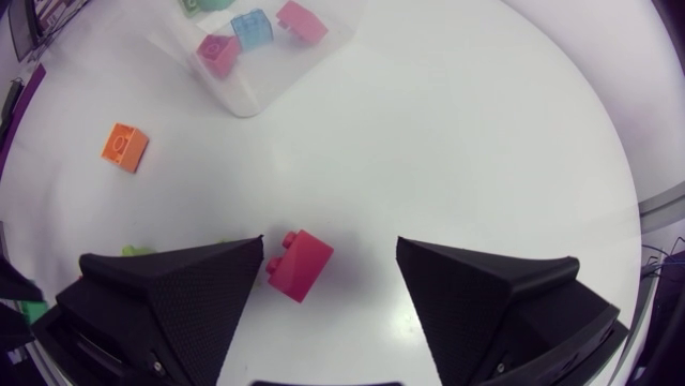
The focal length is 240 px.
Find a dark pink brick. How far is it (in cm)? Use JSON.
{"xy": [301, 263], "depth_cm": 11.0}
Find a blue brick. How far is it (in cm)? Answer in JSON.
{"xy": [254, 29], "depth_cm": 17.6}
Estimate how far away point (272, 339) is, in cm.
12.2
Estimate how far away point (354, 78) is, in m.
0.18
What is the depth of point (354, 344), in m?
0.12
